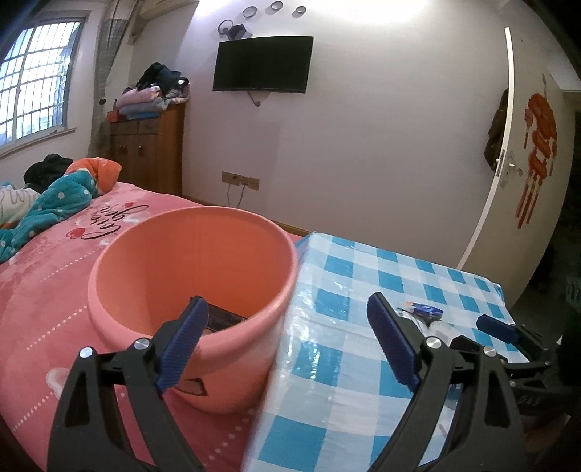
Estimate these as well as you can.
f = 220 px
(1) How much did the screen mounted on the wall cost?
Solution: Can't tell from the photo
(2) I'd like to know which is nearer the camera: the wall television near (263, 64) or the blue checked cloth near (363, 349).
Solution: The closer one is the blue checked cloth.
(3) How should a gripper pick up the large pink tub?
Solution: Grasp it firmly by the rim and keep it upright so nothing inside spills.
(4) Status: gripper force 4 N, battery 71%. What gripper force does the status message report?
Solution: 4 N
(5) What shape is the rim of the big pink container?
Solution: Round
